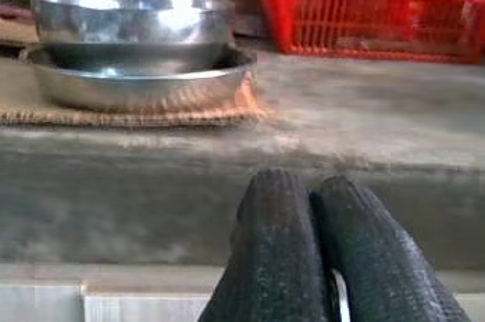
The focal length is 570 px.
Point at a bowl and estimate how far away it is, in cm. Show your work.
Position in the image: (148, 34)
Endpoints: (38, 32), (231, 32)
Apparent size = 231 - 38 = 193 px
Physical size ≈ 13.1 cm
Depth = focal length × physical size / apparent size = 570 × 13.1 / 193 = 38.7 cm
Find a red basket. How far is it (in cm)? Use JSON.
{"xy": [317, 20], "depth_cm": 65.1}
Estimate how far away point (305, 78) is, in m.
0.555
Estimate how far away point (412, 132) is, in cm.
40.9
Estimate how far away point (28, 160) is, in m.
0.324
